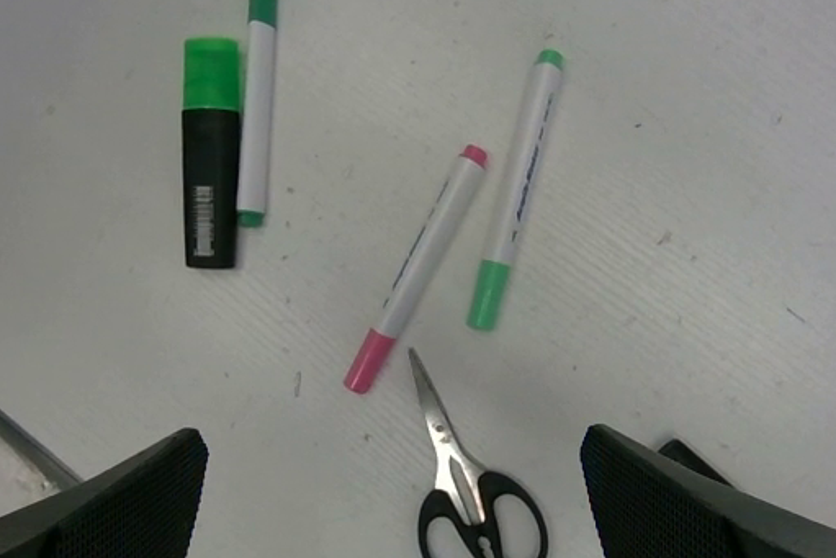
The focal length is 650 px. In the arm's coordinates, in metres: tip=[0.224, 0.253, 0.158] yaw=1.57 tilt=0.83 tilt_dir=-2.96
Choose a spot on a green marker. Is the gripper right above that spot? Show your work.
Green marker: pixel (543, 81)
Spot straight below the gripper: (460, 367)
Error right in the image ≈ 0.036 m
Error up in the image ≈ 0.123 m
Image right, in the arm's axes = (cos(yaw), sin(yaw)) = (cos(1.57), sin(1.57)) = (0.001, 1.000)
Image up, in the arm's axes = (-sin(yaw), cos(yaw)) = (-1.000, 0.001)
Move = error right * image right + error up * image up = 0.036 * (0.001, 1.000) + 0.123 * (-1.000, 0.001) = (-0.123, 0.036) m
Target = tip + move = (0.224, 0.253) + (-0.123, 0.036) = (0.101, 0.289) m
Length of the move = sqrt((-0.123)^2 + 0.036^2) = 0.128 m
Lined up (within 0.02 m)? 0.128 >= 0.02, so no
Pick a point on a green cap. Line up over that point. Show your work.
Green cap: pixel (213, 59)
Spot straight below the gripper: (460, 367)
Error right in the image ≈ -0.112 m
Error up in the image ≈ 0.140 m
Image right, in the arm's axes = (cos(yaw), sin(yaw)) = (cos(1.57), sin(1.57)) = (0.001, 1.000)
Image up, in the arm's axes = (-sin(yaw), cos(yaw)) = (-1.000, 0.001)
Move = error right * image right + error up * image up = -0.112 * (0.001, 1.000) + 0.140 * (-1.000, 0.001) = (-0.140, -0.112) m
Target = tip + move = (0.224, 0.253) + (-0.140, -0.112) = (0.084, 0.141) m
Length of the move = sqrt((-0.140)^2 + (-0.112)^2) = 0.179 m
Lined up before moving (within 0.02 m)? 0.179 >= 0.02, so no
